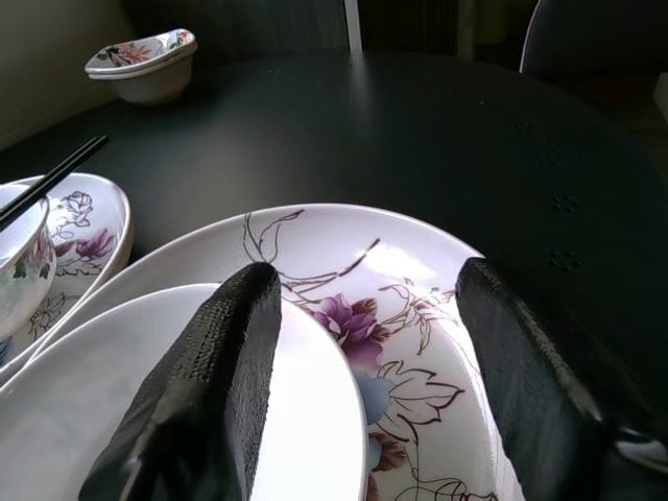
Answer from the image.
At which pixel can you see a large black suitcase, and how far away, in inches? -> I don't see the large black suitcase anywhere in the frame.
I want the one farther from the camera, the point at (304, 160) or the point at (318, 295). Use a full sentence. -> When the point at (304, 160) and the point at (318, 295) are compared by camera distance, the farther is the point at (304, 160).
